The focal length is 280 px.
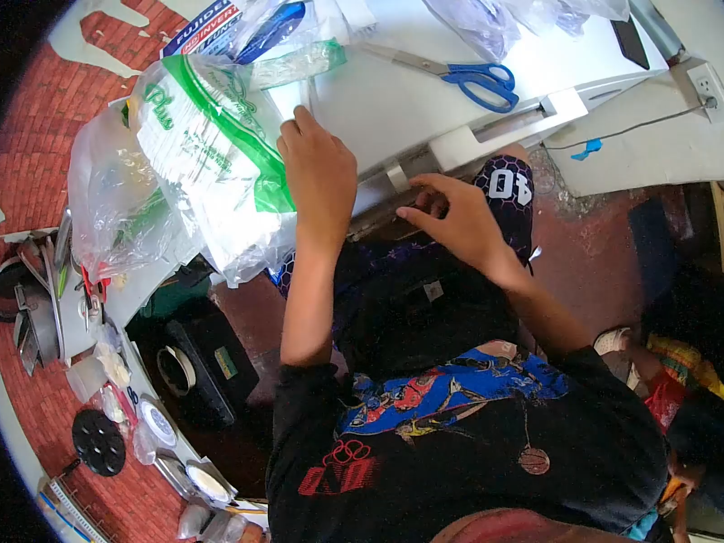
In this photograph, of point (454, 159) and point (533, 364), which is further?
point (454, 159)

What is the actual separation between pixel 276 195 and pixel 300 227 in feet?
0.26

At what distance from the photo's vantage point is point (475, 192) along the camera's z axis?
272 millimetres

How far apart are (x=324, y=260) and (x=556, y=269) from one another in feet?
3.89

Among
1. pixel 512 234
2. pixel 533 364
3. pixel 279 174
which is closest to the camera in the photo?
pixel 533 364

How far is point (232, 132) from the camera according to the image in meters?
0.27

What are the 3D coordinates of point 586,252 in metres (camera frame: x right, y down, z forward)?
(1.038, -0.097, 0.984)

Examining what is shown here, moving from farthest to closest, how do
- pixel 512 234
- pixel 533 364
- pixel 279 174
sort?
pixel 512 234
pixel 279 174
pixel 533 364

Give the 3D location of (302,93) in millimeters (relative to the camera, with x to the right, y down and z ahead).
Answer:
(-83, -224, 294)

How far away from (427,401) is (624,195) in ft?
4.72

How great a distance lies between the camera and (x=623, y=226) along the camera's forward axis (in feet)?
2.98

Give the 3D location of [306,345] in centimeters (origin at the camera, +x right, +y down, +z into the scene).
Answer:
(-6.8, 8.8, 32.2)

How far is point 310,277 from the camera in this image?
28.6 cm

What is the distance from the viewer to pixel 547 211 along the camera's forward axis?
1.00 metres

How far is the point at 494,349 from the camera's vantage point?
295mm

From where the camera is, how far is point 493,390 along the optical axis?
0.750 ft

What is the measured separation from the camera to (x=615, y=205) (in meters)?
0.89

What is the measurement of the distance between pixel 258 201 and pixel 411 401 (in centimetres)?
28.0

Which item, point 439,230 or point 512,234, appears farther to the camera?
point 512,234

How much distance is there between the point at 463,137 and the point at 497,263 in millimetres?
165

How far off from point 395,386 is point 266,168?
0.30m

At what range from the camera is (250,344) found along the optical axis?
136.7 centimetres
